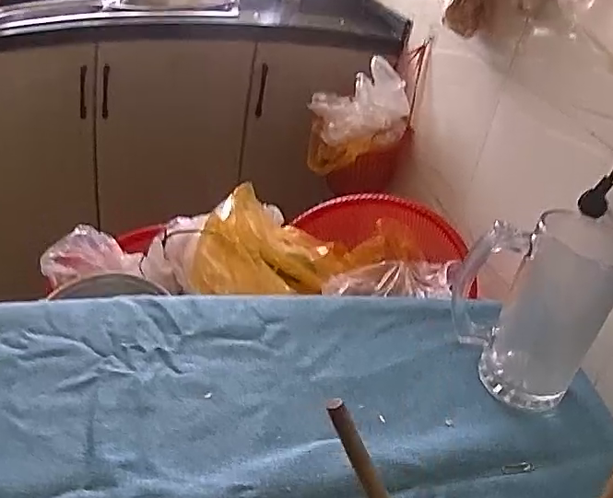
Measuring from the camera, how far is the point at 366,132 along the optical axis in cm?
115.9

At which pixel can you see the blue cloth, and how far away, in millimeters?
(62,464), 332 millimeters

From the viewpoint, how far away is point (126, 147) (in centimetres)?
133.1

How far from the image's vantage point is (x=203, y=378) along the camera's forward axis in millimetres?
412

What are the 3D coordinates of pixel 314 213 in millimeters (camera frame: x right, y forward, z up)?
(12, 925, 58)

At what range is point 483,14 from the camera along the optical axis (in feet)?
2.93

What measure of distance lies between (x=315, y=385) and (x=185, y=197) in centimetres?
108.3

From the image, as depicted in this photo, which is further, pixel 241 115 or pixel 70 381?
pixel 241 115

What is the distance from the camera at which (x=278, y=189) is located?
1.46 metres

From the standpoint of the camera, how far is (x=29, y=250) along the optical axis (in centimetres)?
141.3

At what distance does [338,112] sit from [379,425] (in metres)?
0.88

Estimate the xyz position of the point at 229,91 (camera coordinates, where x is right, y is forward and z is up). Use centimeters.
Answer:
(-19.1, 130.4, 37.5)

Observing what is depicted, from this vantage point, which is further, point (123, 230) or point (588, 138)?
point (123, 230)

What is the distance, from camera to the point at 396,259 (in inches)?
34.00

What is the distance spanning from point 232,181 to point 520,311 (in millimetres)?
1108

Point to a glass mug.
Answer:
(550,317)

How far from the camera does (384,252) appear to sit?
0.88 metres

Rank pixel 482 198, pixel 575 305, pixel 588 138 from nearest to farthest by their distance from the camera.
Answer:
pixel 575 305
pixel 588 138
pixel 482 198

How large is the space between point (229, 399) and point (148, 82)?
1.05 metres
